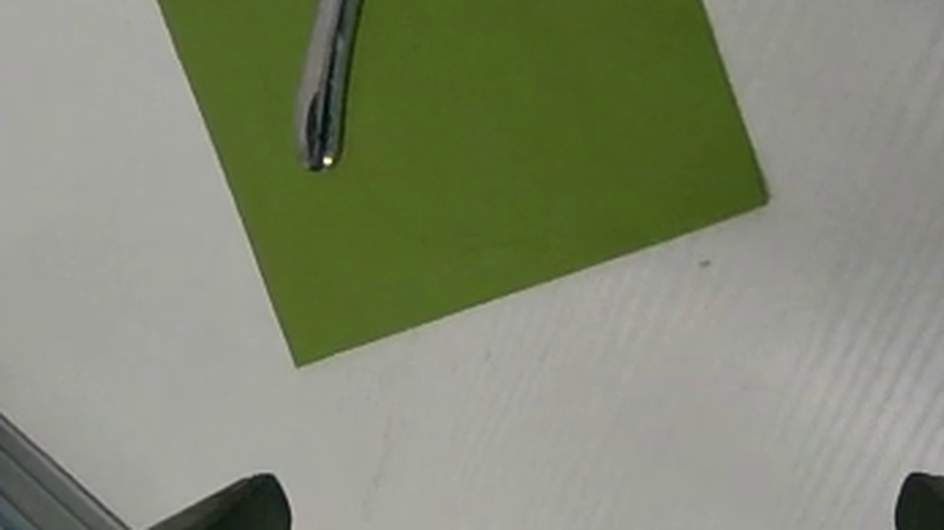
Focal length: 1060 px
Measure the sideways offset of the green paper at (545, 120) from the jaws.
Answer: left by 1.4 centimeters
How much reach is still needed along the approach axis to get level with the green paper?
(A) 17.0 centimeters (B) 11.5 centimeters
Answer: (A) 17.0 centimeters
